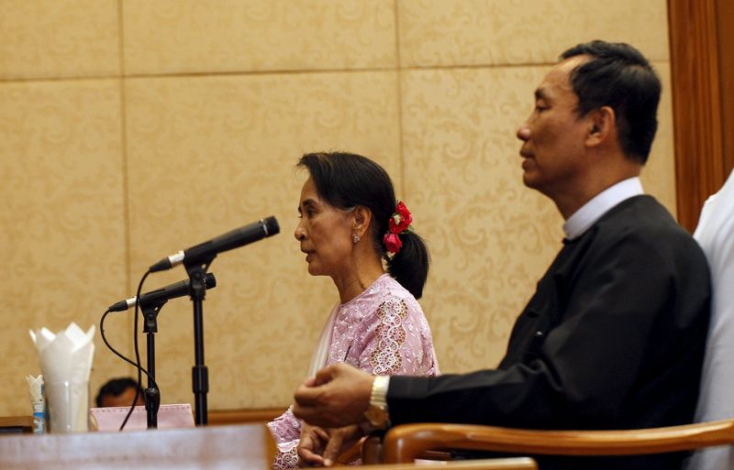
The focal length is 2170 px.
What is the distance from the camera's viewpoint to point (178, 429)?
345 centimetres

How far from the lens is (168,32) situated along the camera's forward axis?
28.7 feet

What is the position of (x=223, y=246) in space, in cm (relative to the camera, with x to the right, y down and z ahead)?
(-29, 2, 441)

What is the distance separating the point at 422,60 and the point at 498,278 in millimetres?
946

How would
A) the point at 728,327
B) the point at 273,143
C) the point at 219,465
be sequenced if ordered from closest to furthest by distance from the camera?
the point at 219,465, the point at 728,327, the point at 273,143

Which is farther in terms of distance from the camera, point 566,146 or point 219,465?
point 566,146

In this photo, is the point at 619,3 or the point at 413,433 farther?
the point at 619,3

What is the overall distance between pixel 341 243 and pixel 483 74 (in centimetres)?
281

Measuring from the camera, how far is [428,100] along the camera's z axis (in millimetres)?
8836

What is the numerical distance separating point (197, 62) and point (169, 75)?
0.13 metres

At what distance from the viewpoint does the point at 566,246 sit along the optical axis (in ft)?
14.9

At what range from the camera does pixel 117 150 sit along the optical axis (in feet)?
28.6

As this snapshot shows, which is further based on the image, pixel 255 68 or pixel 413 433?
pixel 255 68

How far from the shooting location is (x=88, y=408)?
12.7ft

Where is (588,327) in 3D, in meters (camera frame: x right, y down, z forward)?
(0.40, 0.17, 3.94)

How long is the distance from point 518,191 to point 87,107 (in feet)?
5.85

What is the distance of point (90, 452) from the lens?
341cm

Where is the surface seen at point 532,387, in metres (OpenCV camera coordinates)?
(0.30, 0.27, 3.89)

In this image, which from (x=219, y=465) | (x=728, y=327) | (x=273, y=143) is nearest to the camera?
(x=219, y=465)

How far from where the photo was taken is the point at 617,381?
3906 millimetres

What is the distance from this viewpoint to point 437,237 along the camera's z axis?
8.79 metres

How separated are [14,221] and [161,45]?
0.92 meters

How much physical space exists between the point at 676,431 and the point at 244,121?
16.7 ft
